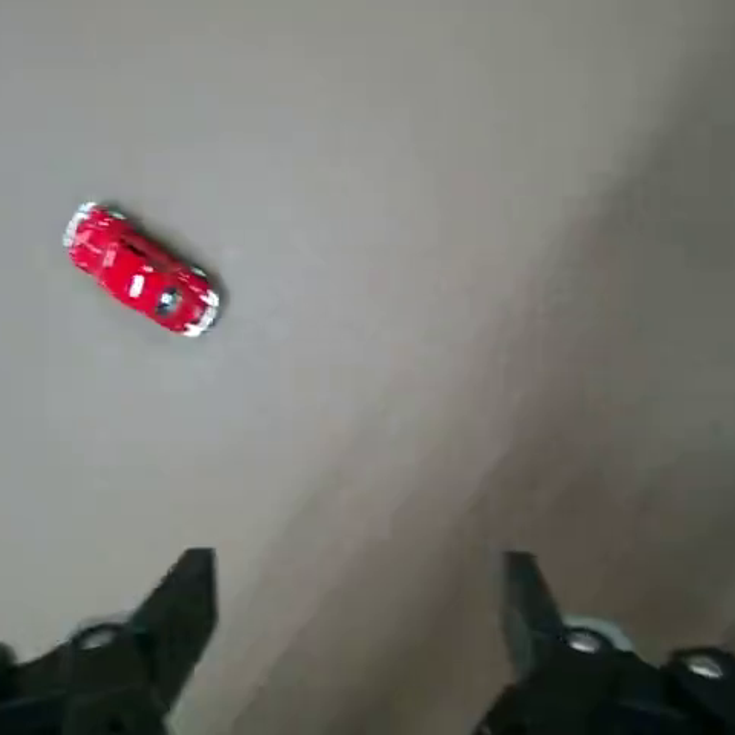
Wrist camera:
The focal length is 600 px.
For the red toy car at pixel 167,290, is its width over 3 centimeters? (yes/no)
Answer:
Yes
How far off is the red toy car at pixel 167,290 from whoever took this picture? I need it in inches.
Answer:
15.8 inches, roughly.
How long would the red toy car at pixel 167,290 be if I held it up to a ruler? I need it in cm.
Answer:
close to 11.8 centimeters
